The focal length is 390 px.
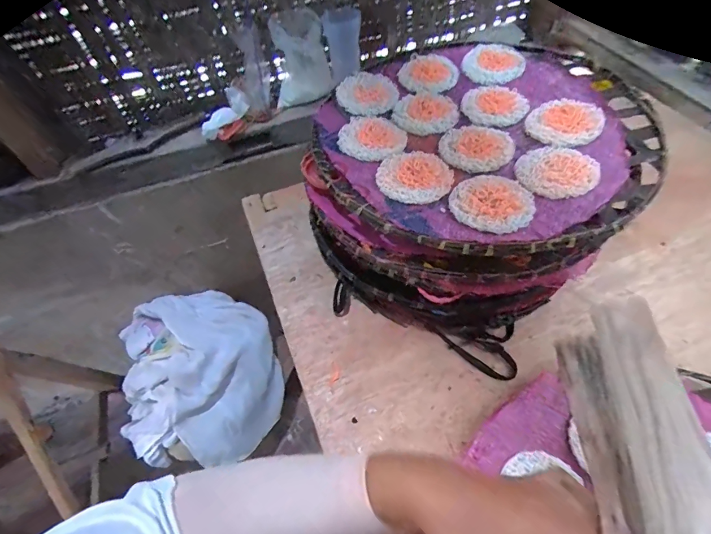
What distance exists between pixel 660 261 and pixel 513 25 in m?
0.791

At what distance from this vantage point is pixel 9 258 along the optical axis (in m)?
0.964

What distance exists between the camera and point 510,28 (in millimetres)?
1005

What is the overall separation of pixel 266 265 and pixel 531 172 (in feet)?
1.134

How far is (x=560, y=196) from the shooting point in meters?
0.388

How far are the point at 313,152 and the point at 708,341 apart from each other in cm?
48.8

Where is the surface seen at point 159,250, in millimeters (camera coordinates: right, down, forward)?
(-524, -44, 1048)

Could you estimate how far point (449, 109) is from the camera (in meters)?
0.494

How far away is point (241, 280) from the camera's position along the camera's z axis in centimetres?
125.0

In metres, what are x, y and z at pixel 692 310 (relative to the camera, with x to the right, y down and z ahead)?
(0.393, 0.050, 0.458)

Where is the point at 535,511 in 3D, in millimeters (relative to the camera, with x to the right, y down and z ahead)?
(98, 132, 213)

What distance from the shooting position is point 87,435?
1.404 metres

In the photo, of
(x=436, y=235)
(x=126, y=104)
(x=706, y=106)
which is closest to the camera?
(x=436, y=235)

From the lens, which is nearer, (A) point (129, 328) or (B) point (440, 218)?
(B) point (440, 218)

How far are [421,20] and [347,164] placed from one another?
70.7 cm

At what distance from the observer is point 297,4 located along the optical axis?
2.696 feet

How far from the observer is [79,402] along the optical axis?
1357mm

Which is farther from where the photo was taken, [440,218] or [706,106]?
[706,106]

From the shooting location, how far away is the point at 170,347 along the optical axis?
1102 mm

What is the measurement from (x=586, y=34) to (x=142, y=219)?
44.56 inches

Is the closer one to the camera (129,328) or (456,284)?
(456,284)

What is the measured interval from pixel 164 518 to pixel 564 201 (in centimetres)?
42.5

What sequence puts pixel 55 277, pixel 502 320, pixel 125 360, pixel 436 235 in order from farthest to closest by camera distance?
pixel 125 360 → pixel 55 277 → pixel 502 320 → pixel 436 235
